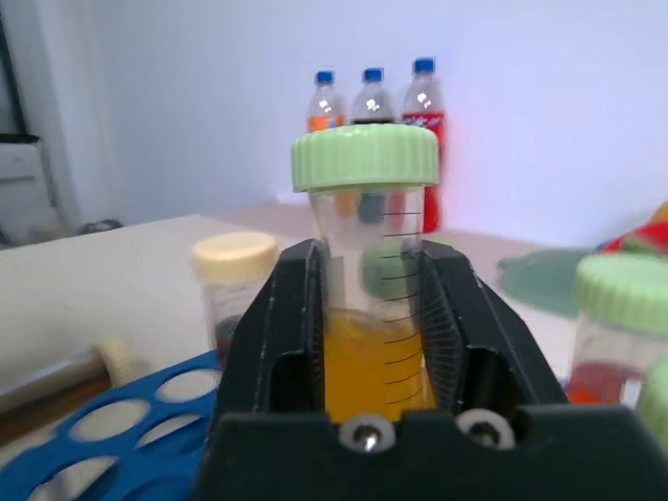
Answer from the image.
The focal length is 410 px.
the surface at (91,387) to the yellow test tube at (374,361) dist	22 cm
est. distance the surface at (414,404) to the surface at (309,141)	7 cm
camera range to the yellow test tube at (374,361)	10 cm
